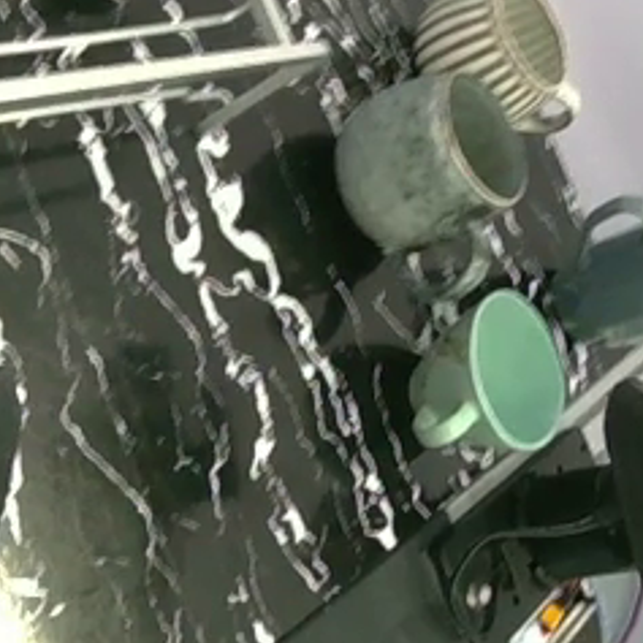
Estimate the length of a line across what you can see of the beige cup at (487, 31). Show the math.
True span ≈ 11.4 cm
Endpoints: (438, 0), (574, 85)
Apparent span = sqrt((574 - 438)^2 + (85 - 0)^2) = 160 px
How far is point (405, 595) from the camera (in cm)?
54.4
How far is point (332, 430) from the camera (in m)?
0.547
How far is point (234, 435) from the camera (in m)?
0.495
